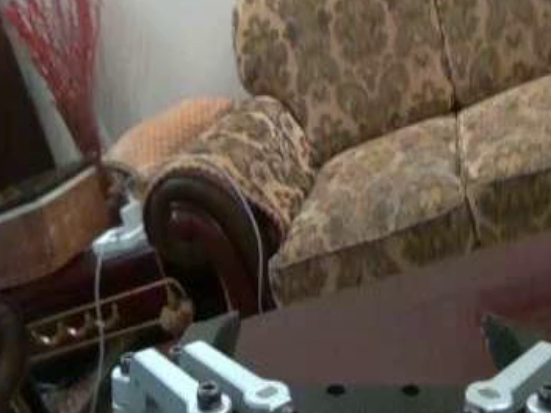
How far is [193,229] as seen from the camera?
141.7cm

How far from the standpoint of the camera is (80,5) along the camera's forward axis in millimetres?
2310

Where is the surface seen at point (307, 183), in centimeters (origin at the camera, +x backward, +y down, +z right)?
(-165.6, -5.6, 10.8)

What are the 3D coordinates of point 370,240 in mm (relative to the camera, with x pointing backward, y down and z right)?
(-1241, 62, 235)

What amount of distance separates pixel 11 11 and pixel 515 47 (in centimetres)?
199.0

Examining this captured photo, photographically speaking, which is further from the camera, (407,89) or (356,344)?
(407,89)

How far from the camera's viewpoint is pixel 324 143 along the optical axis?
1.805 meters

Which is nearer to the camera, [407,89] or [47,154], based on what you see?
[407,89]

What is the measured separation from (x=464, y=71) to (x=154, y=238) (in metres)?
1.050

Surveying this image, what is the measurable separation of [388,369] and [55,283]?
138.9cm

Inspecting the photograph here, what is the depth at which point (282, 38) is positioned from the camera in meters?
1.826

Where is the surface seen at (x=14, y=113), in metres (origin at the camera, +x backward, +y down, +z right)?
(-2.505, -0.331, -1.204)

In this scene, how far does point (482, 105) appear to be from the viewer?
1545 millimetres

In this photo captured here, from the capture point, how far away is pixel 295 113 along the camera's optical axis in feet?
6.028

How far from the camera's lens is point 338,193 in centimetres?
140.5

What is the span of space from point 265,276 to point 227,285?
11.8 centimetres

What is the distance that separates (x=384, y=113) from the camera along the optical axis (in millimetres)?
1721

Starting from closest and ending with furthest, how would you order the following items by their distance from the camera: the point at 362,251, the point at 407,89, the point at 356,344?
the point at 356,344, the point at 362,251, the point at 407,89

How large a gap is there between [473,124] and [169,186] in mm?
875

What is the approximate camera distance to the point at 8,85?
8.160ft

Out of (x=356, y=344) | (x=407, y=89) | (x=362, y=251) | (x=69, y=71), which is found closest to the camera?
(x=356, y=344)

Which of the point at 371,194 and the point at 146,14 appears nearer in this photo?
the point at 371,194

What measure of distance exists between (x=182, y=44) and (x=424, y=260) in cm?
147.4
